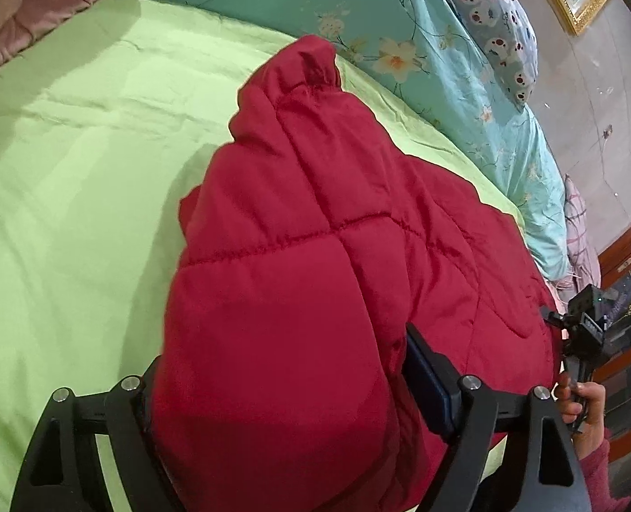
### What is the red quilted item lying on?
A light green sheet

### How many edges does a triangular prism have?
A triangular prism has nine edges.

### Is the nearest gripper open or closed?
Open, with fabric between its fingers

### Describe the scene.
A red quilted padded item, which looks like a jacket, lies on a light green sheet with black gripper fingers around its near end. Teal floral bedding and a patterned pillow are behind it. At the right, a hand holds another black device near the far side of the red fabric.

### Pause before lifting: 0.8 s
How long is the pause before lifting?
The pause before lifting is 0.8 s.

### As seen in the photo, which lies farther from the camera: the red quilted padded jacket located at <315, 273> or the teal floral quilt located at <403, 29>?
The teal floral quilt.

